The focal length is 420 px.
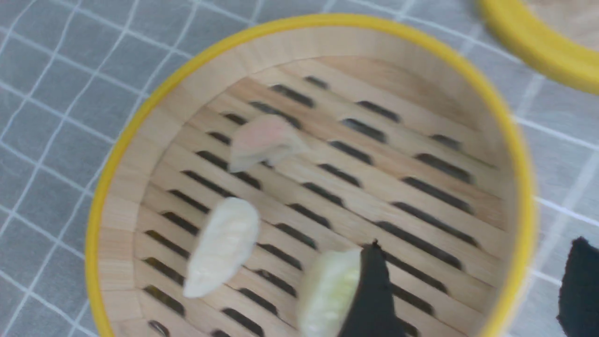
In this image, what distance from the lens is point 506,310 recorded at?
0.186 metres

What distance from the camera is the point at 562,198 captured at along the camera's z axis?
23.5 centimetres

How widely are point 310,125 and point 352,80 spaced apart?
1.36 inches

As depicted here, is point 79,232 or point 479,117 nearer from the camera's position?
point 479,117

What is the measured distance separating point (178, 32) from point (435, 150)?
0.604ft

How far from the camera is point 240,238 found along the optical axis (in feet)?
0.737

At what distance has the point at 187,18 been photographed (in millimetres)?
288

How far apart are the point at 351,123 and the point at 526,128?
0.100 metres

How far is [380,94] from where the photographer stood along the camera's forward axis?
0.236m

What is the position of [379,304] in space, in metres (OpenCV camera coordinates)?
(0.016, 0.026, 0.086)

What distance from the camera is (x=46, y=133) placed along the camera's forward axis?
0.289 metres

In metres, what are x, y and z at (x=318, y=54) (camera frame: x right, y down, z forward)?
(0.011, -0.069, 0.245)

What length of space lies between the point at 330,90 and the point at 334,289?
4.44 inches

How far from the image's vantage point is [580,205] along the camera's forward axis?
23.2 cm

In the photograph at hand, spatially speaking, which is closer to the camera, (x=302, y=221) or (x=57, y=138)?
(x=302, y=221)

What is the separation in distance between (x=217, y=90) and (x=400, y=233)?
5.23 inches

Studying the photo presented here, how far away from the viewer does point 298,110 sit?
0.247 metres

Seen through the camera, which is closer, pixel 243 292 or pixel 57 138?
pixel 243 292

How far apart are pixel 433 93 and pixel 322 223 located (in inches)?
3.66

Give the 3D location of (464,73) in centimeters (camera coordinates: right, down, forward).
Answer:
(8.4, -5.1, 21.6)

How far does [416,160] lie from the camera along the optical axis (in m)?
0.226
